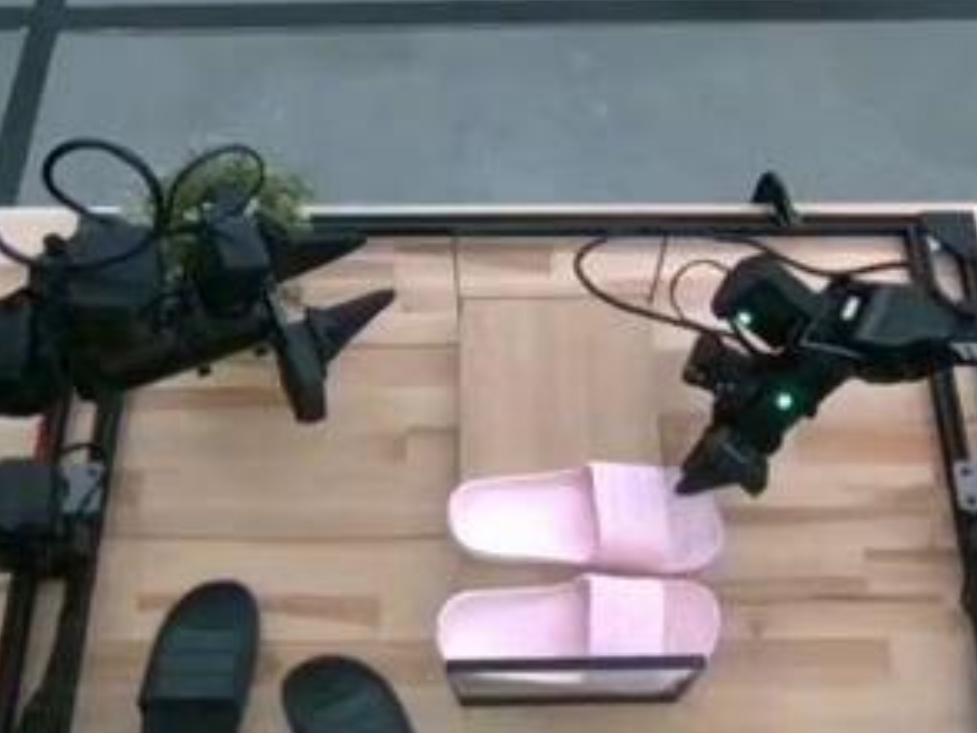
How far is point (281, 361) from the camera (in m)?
0.69
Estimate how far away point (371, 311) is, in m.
0.76
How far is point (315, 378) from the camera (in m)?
0.68
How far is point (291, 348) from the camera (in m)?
0.69
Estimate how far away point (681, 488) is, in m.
0.97
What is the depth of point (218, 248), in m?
0.67
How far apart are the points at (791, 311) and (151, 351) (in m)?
0.50
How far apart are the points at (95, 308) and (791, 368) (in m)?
0.56
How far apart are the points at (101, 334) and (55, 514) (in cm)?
35.5
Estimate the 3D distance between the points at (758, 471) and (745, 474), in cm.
1.1
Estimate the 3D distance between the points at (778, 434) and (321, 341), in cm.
43.3
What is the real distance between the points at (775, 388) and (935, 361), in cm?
14.0
